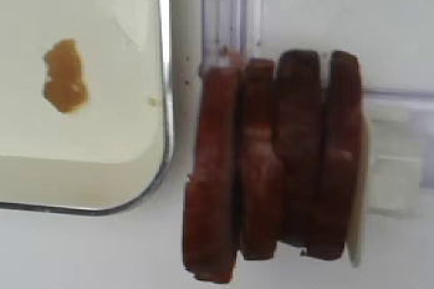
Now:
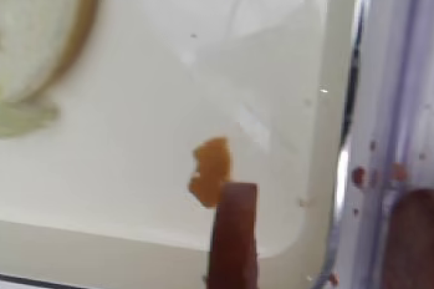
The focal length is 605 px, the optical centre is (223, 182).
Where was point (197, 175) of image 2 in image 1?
[49, 79]
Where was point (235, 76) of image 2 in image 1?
out of view
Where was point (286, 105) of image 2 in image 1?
[126, 0]
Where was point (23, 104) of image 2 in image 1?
out of view
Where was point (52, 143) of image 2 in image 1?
out of view
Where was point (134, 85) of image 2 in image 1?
out of view
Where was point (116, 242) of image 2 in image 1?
out of view
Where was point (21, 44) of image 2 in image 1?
out of view
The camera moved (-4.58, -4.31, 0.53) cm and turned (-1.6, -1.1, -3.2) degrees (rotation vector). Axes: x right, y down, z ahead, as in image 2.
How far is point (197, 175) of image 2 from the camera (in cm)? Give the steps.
Same point in image 1: (49, 79)
Lens distortion: small
Corrected for the turn = (49, 79) rotated by (1.6, 1.1, 3.2) degrees = (67, 53)
Parallax in x = 67 - 197 = -130 px
Pixels from centre = 67 - 223 = -156 px
Depth = (focal length * move right - pixels from centre * move ahead) / parallax = (605 * (-4.58) - (-156) * 0.53) / (-130) = (-2770.9 - (-82.68)) / (-130) = -2688.22 / (-130) = 20.7 cm
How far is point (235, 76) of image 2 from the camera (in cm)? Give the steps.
Same point in image 1: out of view, so can't triangulate
Depth by eye ≈ 19.8 cm
